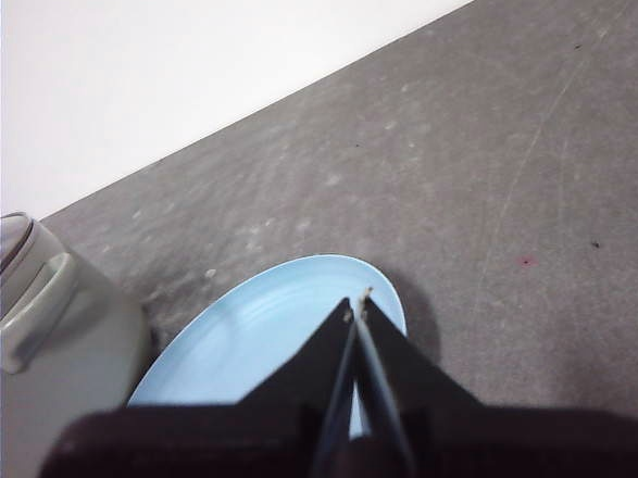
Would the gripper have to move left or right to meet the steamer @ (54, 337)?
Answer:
left
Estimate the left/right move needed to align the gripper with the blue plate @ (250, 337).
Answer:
7.5 centimeters left
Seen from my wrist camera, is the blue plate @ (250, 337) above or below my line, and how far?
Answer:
13.6 centimeters down
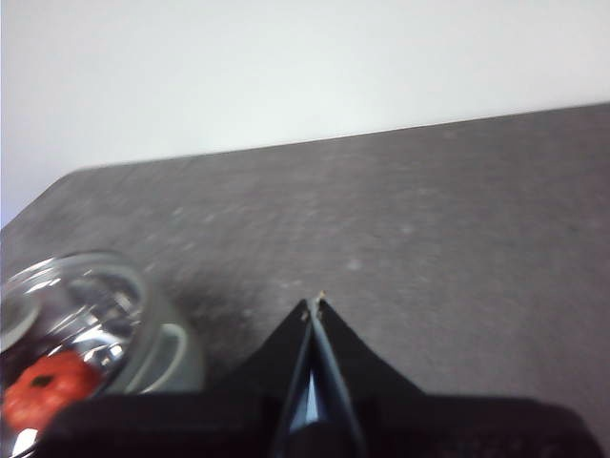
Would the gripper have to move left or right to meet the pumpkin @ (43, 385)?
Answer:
left
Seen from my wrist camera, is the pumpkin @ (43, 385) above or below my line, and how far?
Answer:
18.9 centimeters down
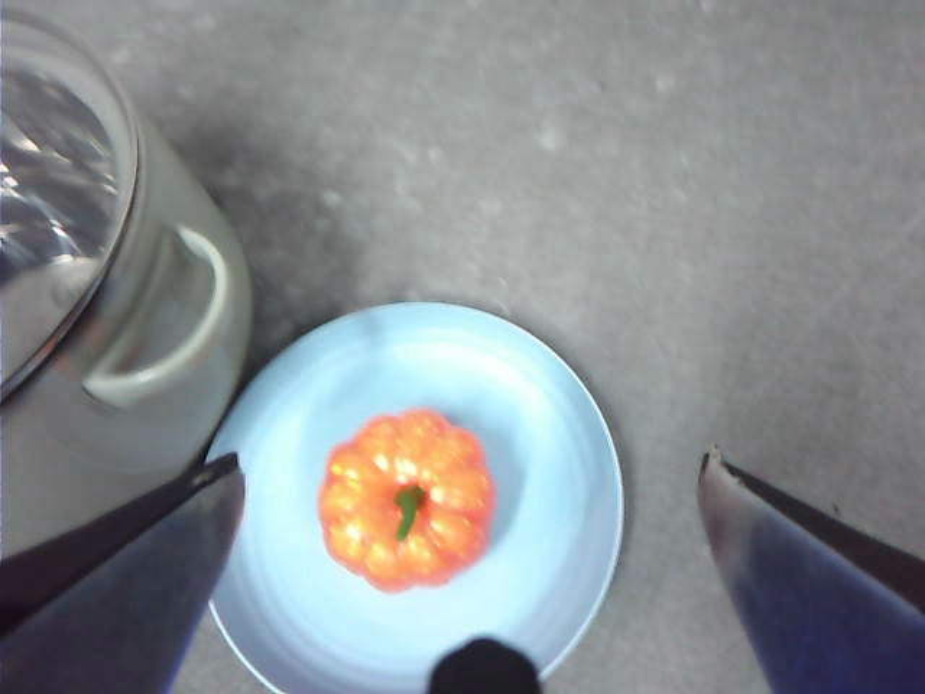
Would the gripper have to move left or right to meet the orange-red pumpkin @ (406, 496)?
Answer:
left
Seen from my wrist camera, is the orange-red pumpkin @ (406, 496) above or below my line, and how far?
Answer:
8.6 centimeters down
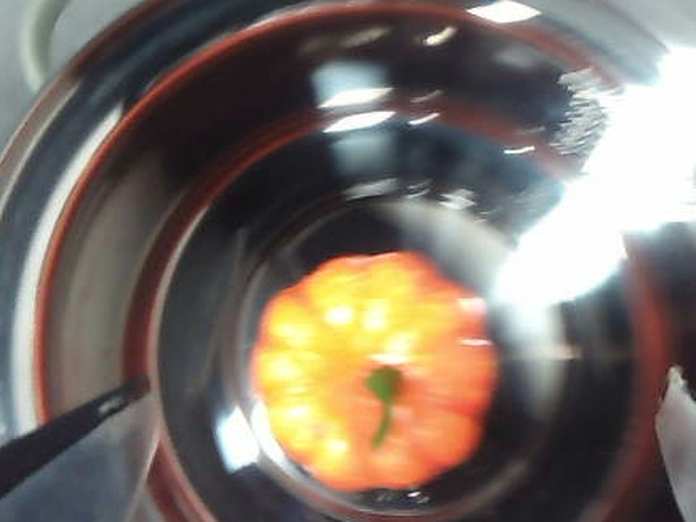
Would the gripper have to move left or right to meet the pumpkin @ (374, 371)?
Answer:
left
